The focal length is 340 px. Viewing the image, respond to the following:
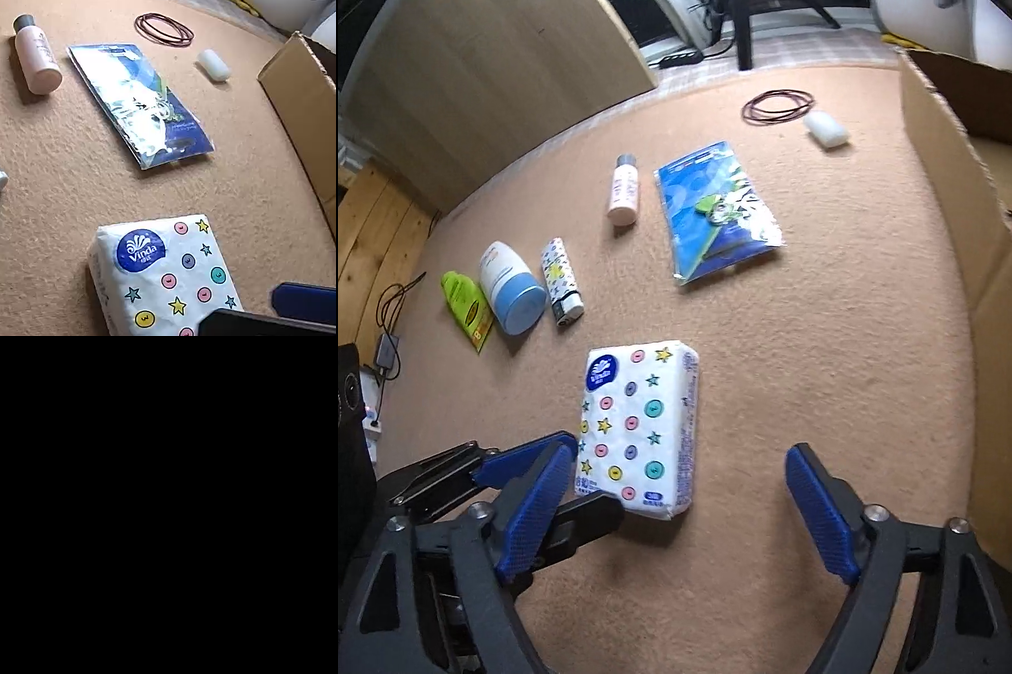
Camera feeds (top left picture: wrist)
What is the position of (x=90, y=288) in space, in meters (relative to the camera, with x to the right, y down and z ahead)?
(-0.034, 0.050, 0.137)

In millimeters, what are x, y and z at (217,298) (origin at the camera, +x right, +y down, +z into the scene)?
(20, 51, 129)

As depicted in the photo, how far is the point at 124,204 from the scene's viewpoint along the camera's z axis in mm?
171

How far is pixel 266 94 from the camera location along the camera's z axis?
316 mm

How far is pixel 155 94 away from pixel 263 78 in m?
0.143

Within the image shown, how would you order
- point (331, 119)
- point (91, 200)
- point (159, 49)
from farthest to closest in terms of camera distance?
1. point (159, 49)
2. point (331, 119)
3. point (91, 200)

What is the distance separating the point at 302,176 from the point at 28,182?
0.673 ft

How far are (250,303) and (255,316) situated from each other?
8.9 cm

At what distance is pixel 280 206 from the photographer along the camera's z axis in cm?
22.7

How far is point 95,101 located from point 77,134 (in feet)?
0.102

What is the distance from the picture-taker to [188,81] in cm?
26.6

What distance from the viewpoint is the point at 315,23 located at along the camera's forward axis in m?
0.412

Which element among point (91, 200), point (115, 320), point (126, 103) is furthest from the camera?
point (126, 103)

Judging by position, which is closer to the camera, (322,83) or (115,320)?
(115,320)

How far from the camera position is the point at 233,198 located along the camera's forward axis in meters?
0.209

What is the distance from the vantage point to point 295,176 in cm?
25.8

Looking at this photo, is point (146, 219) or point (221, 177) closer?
point (146, 219)

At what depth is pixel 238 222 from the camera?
19.9 centimetres

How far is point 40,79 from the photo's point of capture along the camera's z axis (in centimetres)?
18.1

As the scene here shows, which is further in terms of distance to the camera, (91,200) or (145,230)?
(91,200)

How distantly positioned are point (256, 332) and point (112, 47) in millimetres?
215

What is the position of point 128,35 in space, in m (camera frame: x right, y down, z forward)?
(-0.032, -0.113, 0.272)

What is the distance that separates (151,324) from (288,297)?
8.1 cm
